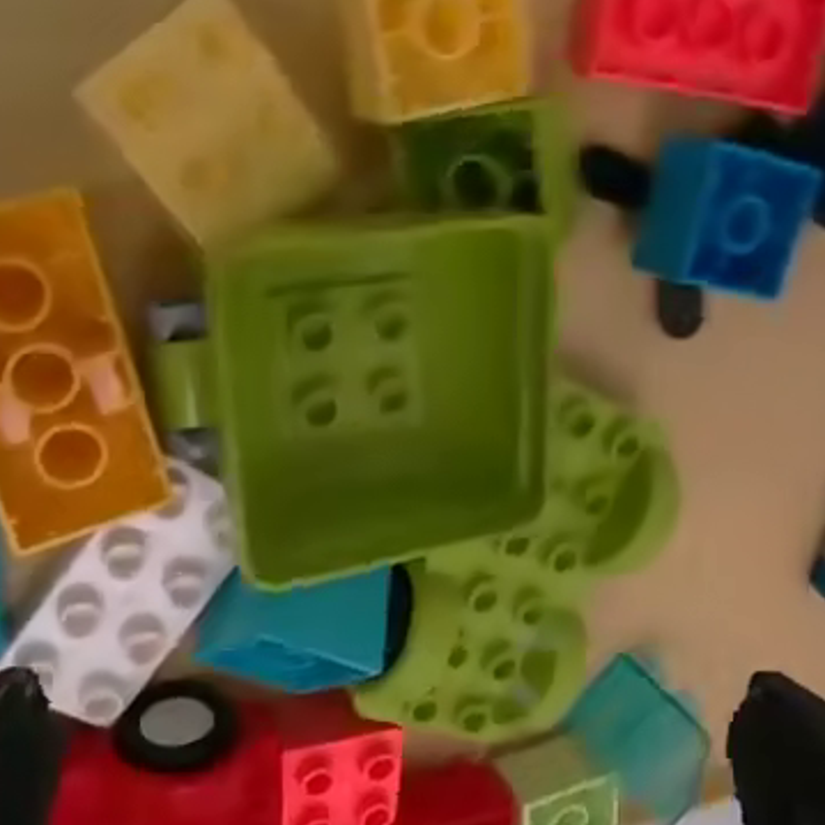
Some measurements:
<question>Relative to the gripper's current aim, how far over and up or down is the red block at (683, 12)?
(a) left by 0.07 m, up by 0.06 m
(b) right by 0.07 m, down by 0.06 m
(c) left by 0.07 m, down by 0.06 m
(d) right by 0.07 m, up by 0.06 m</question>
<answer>(d) right by 0.07 m, up by 0.06 m</answer>
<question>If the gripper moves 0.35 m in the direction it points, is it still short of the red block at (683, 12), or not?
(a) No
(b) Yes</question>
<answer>(a) No</answer>
